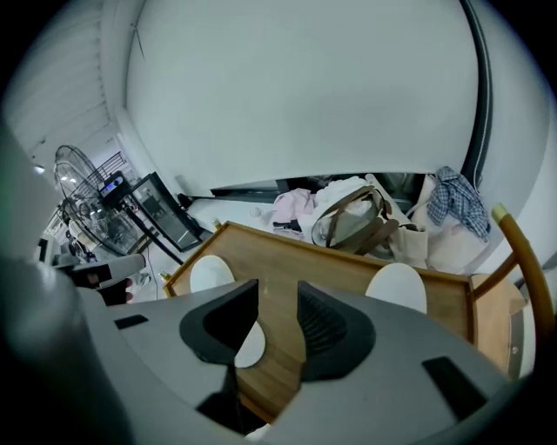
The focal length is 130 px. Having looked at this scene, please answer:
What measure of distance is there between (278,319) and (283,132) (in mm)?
612

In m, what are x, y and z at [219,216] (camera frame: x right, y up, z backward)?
(-0.548, 0.020, -1.148)

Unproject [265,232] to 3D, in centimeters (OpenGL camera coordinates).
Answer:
(-3.7, -3.4, -33.3)

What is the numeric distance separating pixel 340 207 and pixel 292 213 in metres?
0.28

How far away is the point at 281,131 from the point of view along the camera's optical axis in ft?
1.62

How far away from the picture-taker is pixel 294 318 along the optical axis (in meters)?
0.18

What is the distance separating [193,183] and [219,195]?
306 millimetres

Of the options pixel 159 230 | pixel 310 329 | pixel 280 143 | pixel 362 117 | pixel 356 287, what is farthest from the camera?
pixel 159 230

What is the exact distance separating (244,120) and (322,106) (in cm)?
35.2

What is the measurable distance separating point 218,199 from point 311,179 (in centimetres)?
102.9

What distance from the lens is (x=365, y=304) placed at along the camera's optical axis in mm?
62

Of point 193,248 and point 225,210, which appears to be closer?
point 225,210

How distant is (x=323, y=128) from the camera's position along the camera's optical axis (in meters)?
0.42

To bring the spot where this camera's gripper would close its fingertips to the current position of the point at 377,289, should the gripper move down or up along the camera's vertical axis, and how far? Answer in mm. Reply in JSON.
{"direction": "down", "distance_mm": 56}

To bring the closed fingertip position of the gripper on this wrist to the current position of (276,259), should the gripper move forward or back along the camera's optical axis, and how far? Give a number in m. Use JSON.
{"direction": "forward", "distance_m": 0.169}

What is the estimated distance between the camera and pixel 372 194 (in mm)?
399

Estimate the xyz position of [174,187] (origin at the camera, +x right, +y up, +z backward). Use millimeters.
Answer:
(-1514, 459, -1579)

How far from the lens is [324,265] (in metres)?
0.23

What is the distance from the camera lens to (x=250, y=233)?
0.36 metres

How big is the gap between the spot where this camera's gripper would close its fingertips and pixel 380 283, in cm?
18.0

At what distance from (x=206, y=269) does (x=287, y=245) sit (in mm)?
197

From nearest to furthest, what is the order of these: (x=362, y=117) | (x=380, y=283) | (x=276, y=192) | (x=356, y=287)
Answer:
(x=380, y=283), (x=356, y=287), (x=362, y=117), (x=276, y=192)

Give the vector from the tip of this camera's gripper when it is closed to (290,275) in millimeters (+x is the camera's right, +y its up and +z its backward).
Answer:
(28, -56, -132)

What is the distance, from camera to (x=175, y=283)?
284 millimetres

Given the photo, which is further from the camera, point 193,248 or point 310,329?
point 193,248

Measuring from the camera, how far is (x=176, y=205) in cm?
132.2
